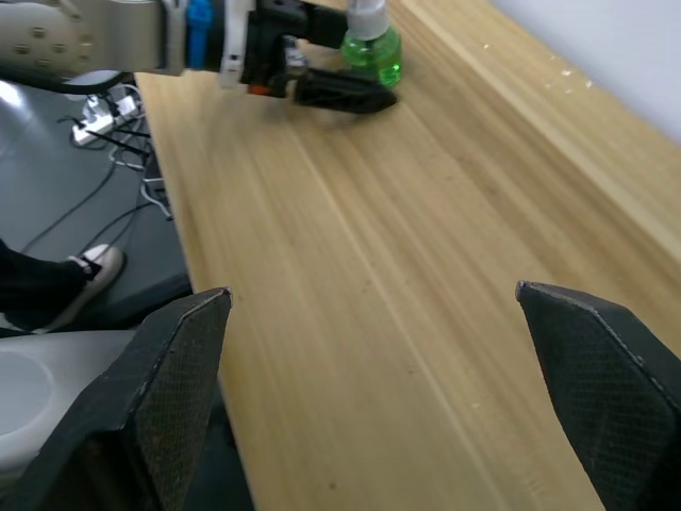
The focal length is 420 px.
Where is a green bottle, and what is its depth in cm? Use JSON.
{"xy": [372, 45], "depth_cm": 28.8}
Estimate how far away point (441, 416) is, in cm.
19.8
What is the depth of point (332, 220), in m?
0.270
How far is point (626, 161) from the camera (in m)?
0.254
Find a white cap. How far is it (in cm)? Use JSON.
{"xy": [367, 16], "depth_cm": 27.3}
